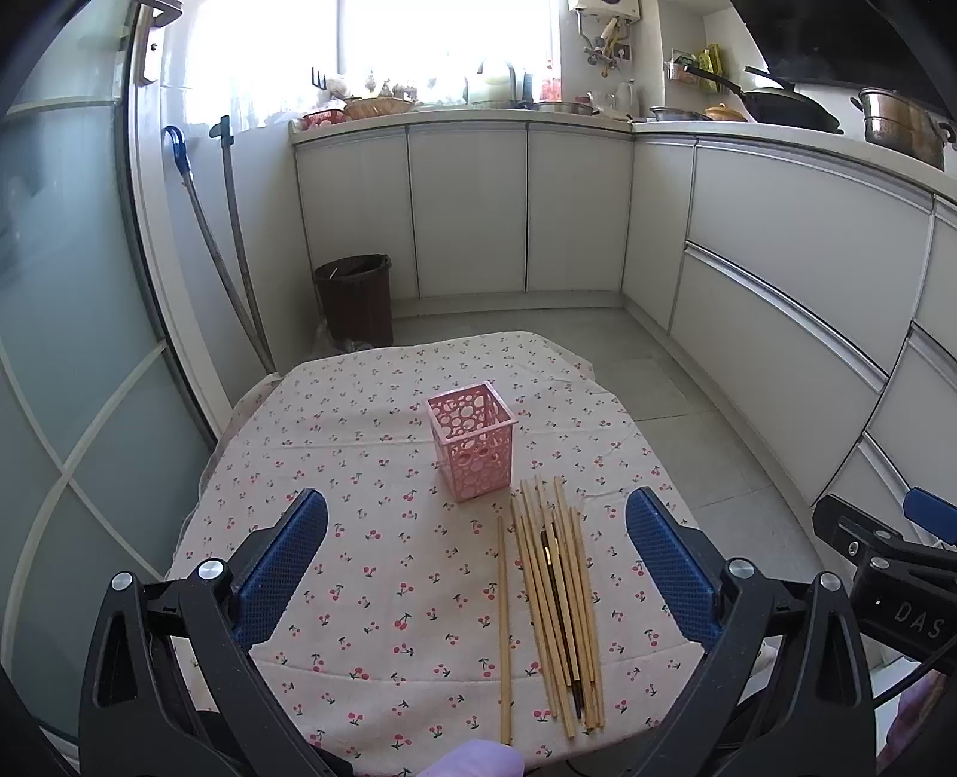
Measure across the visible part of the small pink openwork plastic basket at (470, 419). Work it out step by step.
Actual size: about 11.7 cm
Edge pixels: (463, 388), (490, 490)
Size in the image = sqrt((490 - 463)^2 + (490 - 388)^2) = 106 px
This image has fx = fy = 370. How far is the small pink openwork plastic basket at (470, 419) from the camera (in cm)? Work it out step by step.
Distance from the camera = focal length * actual size / size in the image = 370 * 11.7 / 106 = 40.8 cm
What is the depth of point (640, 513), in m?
0.099
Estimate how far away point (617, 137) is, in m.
1.013
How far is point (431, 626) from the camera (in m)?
0.277
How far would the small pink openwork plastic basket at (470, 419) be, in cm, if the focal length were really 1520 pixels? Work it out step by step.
Distance from the camera = focal length * actual size / size in the image = 1520 * 11.7 / 106 = 167.8 cm
